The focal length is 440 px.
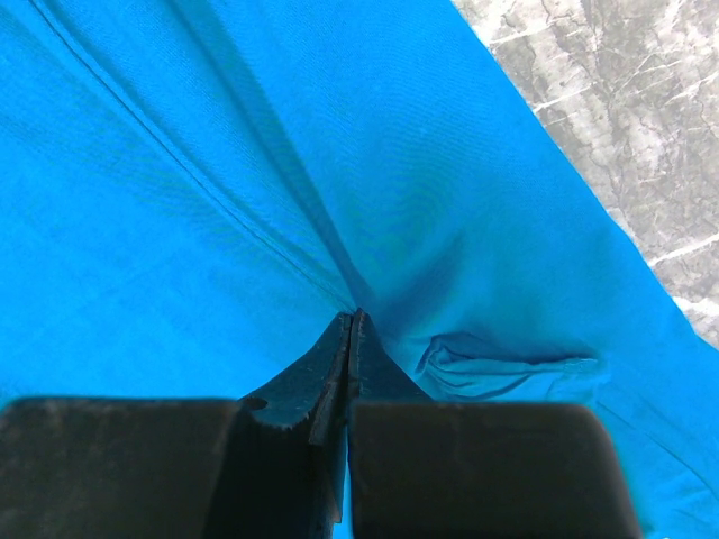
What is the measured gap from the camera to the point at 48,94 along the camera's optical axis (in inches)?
4.89

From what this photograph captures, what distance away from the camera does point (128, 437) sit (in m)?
0.03

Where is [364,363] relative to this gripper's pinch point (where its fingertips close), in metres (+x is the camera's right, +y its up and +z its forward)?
(0.004, -0.003, -0.052)

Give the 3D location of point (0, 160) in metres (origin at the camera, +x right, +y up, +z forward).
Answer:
(-0.110, 0.032, 0.131)

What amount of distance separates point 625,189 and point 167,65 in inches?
6.22

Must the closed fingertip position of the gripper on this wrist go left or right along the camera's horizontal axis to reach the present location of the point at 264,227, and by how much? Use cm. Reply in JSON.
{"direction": "left", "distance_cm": 3.0}

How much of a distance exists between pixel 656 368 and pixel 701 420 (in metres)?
0.04

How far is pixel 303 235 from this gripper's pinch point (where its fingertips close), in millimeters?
34

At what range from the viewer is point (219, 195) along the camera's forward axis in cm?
14.2

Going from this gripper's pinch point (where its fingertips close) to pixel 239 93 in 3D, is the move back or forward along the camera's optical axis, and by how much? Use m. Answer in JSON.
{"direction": "back", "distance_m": 0.021}

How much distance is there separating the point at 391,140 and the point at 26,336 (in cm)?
14.8

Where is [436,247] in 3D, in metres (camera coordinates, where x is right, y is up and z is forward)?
(0.024, 0.007, 0.155)

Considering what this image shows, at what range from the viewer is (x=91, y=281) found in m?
0.15

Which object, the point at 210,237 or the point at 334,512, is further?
the point at 210,237

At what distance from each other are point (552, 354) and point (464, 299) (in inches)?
1.86

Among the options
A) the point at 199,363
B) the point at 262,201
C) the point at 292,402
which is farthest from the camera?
the point at 199,363

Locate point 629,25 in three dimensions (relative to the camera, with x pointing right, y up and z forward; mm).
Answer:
(81, 75, 135)

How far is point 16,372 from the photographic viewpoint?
16.4 cm

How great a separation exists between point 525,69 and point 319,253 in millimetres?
89

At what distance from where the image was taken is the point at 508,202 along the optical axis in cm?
15.0

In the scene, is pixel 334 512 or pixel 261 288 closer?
pixel 334 512

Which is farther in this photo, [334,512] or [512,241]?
[512,241]

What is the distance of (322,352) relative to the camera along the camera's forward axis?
10.5 centimetres

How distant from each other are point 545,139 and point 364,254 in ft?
0.23

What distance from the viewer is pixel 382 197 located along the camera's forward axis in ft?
0.48

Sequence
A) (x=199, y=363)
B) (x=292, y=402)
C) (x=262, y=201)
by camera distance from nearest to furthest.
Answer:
(x=292, y=402) → (x=262, y=201) → (x=199, y=363)

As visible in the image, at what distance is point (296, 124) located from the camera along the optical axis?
0.13 metres
